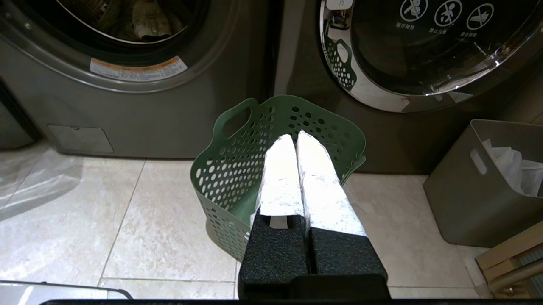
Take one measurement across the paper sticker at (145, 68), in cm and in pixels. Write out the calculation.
Actual size ≈ 24.4 cm
Opposite edges: (90, 70), (187, 68)
Size in the image = √((187 - 90)² + (70 - 68)²) = 97 px
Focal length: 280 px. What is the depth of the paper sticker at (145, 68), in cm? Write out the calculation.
Distance from the camera = focal length · actual size / size in the image = 280 · 24.4 / 97 = 70.4 cm
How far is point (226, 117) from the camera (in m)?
0.590
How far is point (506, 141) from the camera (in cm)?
80.5
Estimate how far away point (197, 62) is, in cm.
67.7
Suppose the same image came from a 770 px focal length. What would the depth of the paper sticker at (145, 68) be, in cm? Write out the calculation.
Distance from the camera = focal length · actual size / size in the image = 770 · 24.4 / 97 = 193.7 cm
